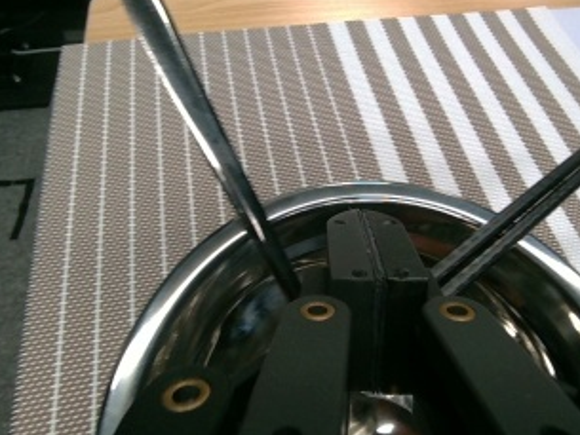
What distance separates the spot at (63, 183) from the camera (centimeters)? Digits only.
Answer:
19.5
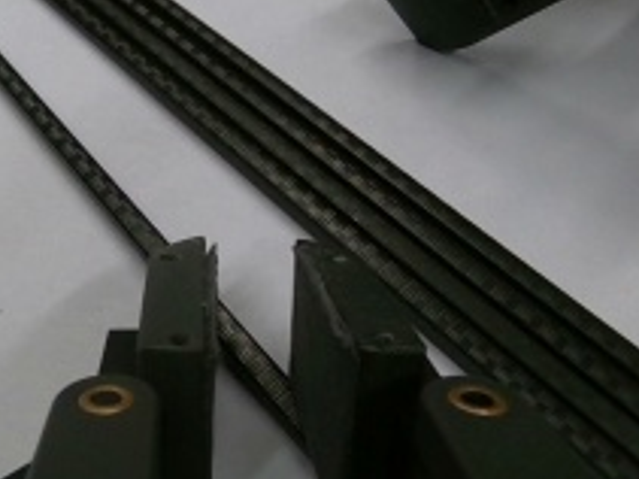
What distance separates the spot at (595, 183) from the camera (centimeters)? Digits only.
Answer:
14.6
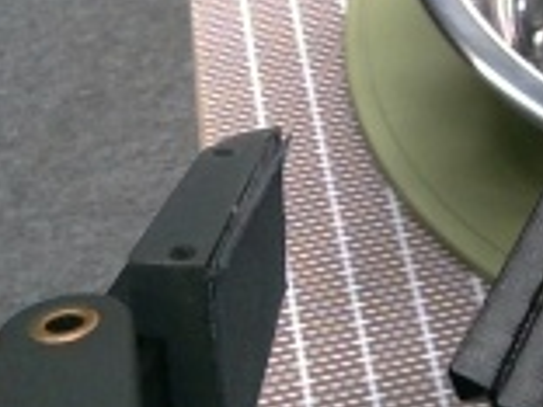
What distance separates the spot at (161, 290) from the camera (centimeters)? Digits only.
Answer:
7.3
